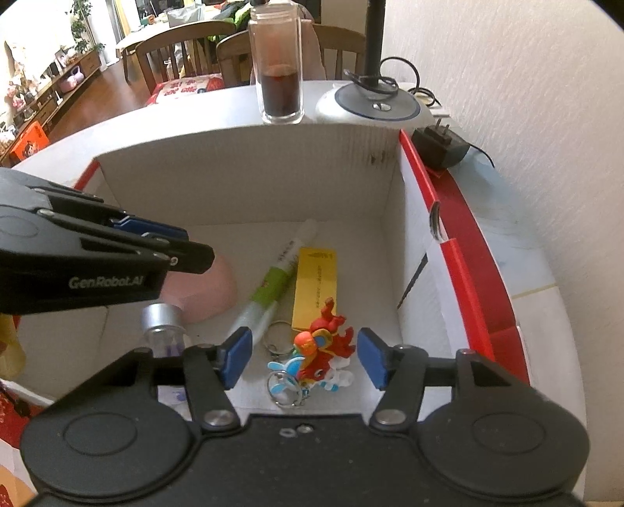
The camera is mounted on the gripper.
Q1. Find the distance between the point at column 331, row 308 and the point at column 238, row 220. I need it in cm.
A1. 15.3 centimeters.

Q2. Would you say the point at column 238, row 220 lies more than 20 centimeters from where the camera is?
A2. Yes.

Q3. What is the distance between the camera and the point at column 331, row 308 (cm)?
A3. 18.0 centimeters.

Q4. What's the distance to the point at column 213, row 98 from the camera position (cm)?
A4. 44.2 centimeters.

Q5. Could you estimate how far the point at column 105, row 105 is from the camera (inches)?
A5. 80.2 inches.

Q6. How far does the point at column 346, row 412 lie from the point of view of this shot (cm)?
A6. 19.2 centimeters.

